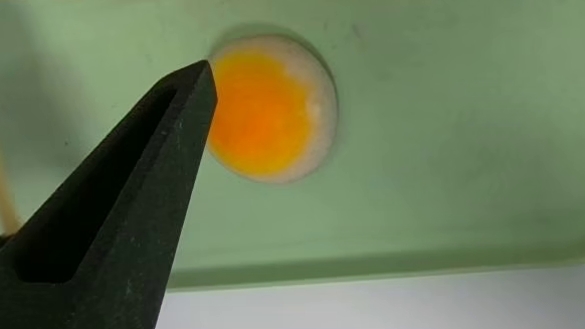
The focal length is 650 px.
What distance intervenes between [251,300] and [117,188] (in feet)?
0.913

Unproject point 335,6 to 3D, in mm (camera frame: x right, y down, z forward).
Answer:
(19, -70, 286)

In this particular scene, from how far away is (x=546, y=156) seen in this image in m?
0.265

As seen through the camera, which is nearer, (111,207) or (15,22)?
(111,207)

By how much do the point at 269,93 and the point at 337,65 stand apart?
1.38 inches

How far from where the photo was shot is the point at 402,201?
0.993 feet

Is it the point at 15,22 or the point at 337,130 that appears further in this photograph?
the point at 15,22

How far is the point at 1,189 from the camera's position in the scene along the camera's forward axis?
0.416 metres

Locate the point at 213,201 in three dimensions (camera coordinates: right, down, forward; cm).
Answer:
(-3.9, 1.9, 35.1)

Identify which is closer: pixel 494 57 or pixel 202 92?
pixel 202 92

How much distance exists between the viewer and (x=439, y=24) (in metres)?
0.267

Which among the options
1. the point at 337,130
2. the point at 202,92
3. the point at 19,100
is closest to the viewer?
the point at 202,92

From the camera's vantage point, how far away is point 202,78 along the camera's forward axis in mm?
116

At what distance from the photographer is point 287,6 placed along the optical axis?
29.6 centimetres

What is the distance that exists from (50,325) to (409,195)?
240mm

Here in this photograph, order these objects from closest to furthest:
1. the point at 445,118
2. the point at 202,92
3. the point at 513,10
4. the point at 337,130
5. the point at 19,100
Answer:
the point at 202,92 → the point at 513,10 → the point at 445,118 → the point at 337,130 → the point at 19,100

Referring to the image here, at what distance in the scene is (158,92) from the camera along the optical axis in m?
0.111

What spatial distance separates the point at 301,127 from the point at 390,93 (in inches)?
1.68

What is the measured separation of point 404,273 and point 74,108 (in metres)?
0.197

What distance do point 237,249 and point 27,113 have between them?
0.142m

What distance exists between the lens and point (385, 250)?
1.034 ft

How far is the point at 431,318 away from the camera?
31.9 centimetres

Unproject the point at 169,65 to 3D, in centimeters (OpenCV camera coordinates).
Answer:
(-5.9, -4.9, 33.6)
